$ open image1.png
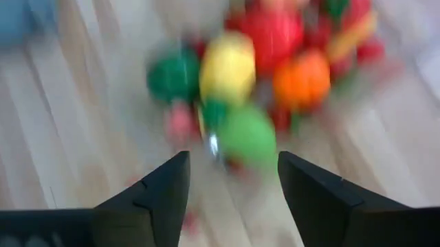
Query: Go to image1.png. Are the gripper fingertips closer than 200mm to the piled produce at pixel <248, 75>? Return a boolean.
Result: True
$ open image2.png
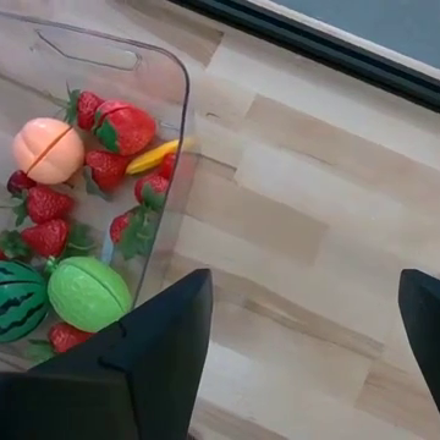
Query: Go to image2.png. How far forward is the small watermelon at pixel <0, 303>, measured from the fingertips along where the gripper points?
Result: 143mm
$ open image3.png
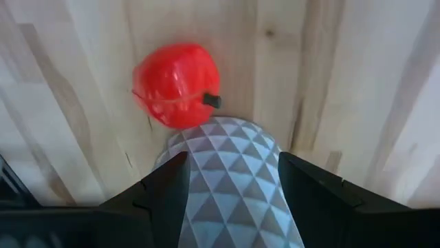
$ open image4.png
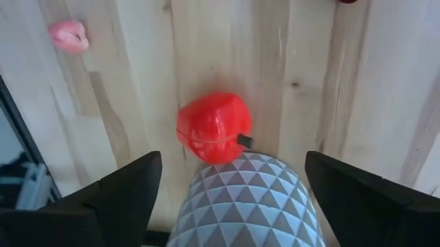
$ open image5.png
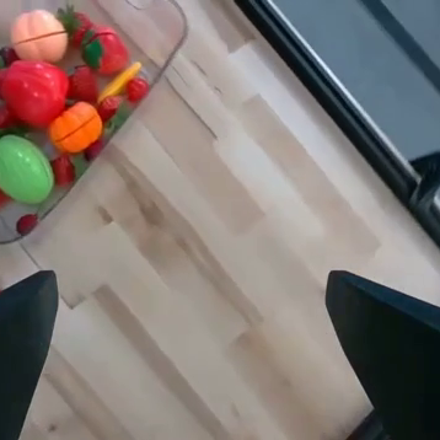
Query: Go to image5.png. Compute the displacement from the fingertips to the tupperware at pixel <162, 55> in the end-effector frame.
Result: 16mm to the left, 70mm up, 388mm forward
